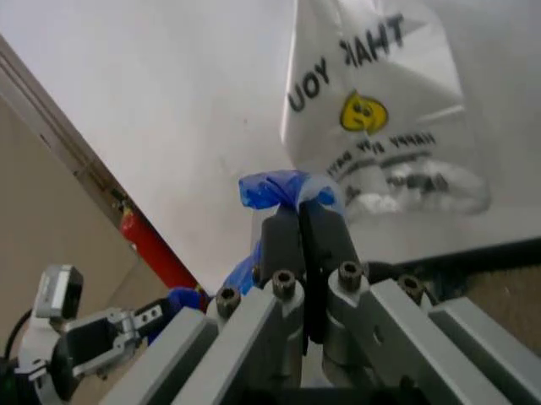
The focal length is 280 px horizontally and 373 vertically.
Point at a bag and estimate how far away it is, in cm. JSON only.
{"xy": [374, 116], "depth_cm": 45.9}
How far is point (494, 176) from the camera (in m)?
0.47
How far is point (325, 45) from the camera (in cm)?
45.6
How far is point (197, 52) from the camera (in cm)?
56.1
